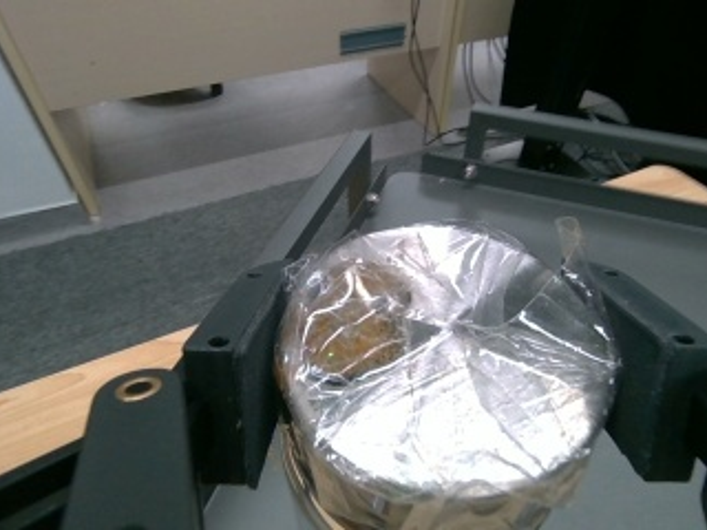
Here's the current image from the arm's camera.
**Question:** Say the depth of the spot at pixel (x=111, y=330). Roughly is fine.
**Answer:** 1.3m.

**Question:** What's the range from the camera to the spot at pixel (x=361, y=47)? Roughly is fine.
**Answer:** 1.6m.

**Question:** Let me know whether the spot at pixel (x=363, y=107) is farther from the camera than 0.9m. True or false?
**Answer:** True.

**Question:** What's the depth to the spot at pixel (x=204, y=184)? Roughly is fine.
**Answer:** 1.7m.

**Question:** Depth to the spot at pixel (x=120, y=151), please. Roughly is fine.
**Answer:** 1.9m.

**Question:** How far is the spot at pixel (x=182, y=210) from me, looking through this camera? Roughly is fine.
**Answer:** 1.6m.

